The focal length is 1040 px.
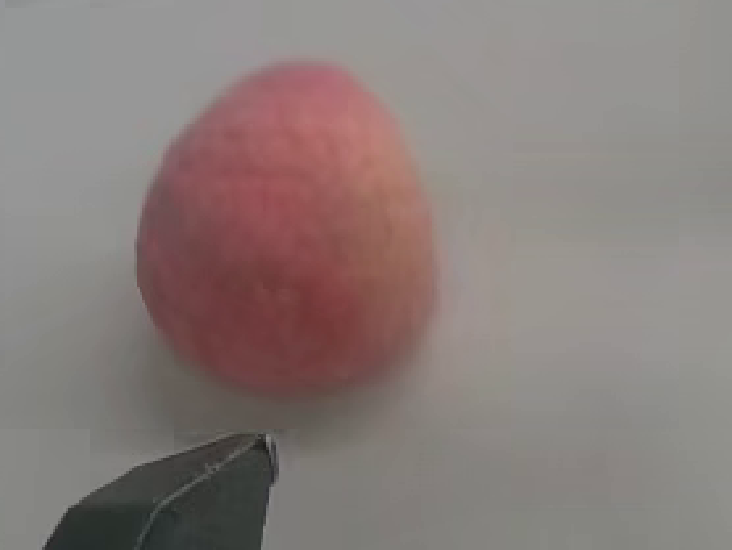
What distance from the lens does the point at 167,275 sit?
0.669ft

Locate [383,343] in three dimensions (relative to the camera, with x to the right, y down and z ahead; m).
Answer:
(0.004, 0.014, 0.204)

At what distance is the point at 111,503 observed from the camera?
0.250 ft

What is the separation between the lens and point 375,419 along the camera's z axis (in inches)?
7.92

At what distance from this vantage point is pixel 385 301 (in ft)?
0.645

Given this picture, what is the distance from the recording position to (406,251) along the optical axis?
197 mm

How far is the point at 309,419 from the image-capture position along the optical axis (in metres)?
0.203

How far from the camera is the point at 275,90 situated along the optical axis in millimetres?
204

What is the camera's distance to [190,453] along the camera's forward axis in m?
0.092

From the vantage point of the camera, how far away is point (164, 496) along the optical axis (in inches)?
3.03
